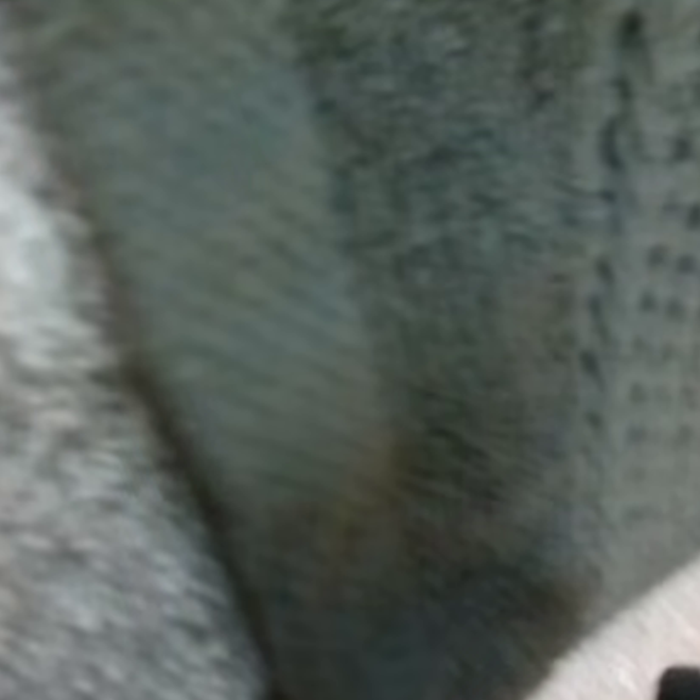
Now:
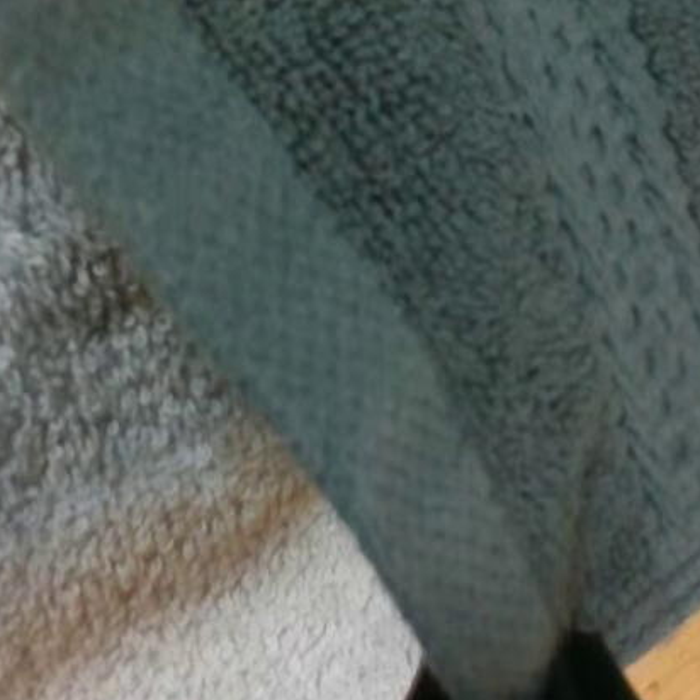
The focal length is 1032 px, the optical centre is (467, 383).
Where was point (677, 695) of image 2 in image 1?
out of view
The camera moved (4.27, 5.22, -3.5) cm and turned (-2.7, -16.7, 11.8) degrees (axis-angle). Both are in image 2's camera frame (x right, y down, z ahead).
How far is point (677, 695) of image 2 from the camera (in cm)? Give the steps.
Same point in image 1: out of view, so can't triangulate
Depth by eye: about 22.8 cm
